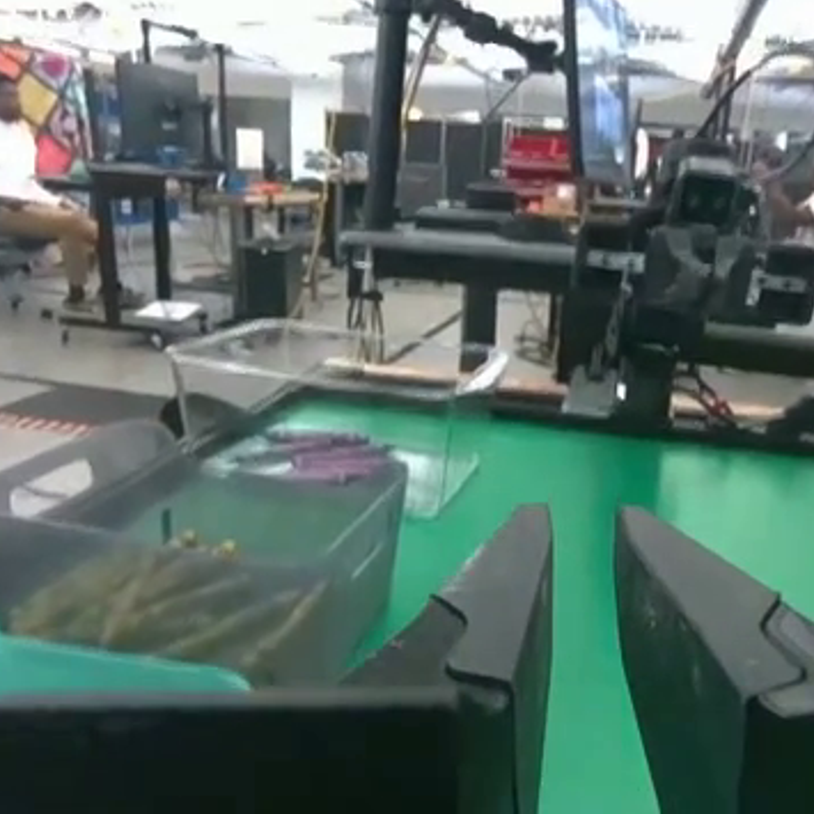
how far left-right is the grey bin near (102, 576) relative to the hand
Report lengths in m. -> left by 0.200 m
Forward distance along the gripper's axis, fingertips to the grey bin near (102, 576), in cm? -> 19.3 cm
